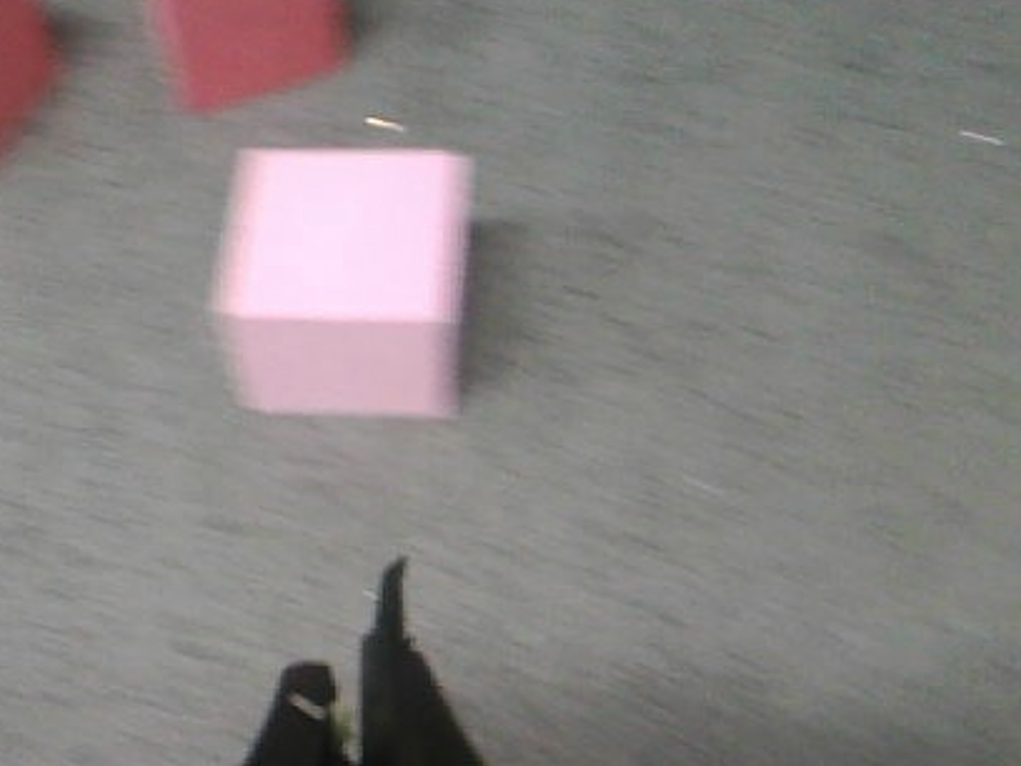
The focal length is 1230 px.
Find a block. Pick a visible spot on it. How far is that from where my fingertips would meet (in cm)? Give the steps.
Where the fingertips would meet: pixel (366, 754), depth ≈ 11.7 cm
Block: pixel (339, 276), depth ≈ 34.9 cm
Ahead = object depth − fingertip depth = 34.9 − 11.7 = 23.2 cm
Right of the fingertips ≈ -0.2 cm
Down from the fingertips ≈ -7.2 cm
Distance = √(ahead² + right² + down²) = √(23.2² + (-0.2)² + (-7.2)²) = 24.3 cm
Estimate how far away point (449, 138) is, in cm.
44.7
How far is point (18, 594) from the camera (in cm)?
37.6
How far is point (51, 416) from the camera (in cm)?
40.5
